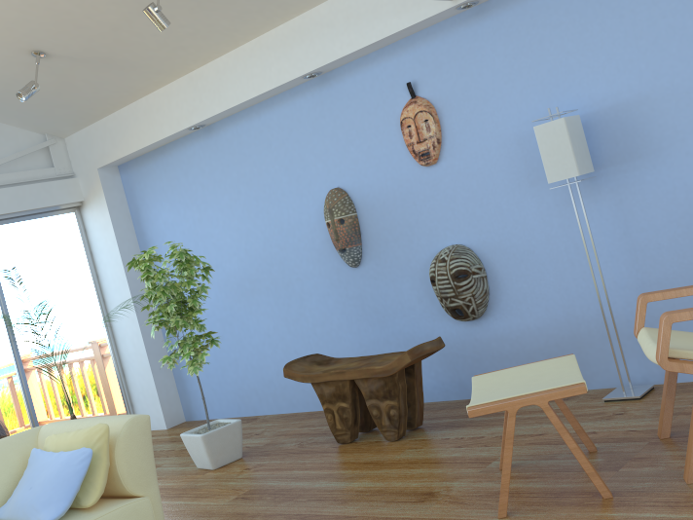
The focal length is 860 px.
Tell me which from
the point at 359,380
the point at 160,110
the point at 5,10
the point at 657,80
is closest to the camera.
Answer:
the point at 657,80

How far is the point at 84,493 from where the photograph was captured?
3.55 m

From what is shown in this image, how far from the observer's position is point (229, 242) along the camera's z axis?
6.43 metres

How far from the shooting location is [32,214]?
22.7ft

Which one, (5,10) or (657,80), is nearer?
(657,80)

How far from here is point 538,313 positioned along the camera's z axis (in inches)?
192

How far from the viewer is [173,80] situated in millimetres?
6158

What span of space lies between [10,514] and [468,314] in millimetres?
2674

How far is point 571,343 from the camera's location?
4.79m

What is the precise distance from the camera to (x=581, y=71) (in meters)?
4.44

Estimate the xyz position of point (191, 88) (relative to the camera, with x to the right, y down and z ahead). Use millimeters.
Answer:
(-1100, -1218, 6067)

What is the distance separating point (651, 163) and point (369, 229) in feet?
6.12

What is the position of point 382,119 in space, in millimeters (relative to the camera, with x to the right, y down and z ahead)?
(219, -868, 5308)

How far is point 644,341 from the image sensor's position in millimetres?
3500

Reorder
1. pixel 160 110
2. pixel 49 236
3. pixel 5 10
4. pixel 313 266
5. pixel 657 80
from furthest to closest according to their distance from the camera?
pixel 49 236
pixel 160 110
pixel 313 266
pixel 5 10
pixel 657 80

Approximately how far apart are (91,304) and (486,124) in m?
3.92

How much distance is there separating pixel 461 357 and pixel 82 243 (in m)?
3.60

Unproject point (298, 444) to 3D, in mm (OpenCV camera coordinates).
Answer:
(-295, 1126, 5300)

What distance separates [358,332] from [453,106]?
1674 mm

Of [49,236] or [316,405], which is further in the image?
[49,236]

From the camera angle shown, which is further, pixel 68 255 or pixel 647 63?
pixel 68 255

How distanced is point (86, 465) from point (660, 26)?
330cm

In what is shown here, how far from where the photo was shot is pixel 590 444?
12.2 ft
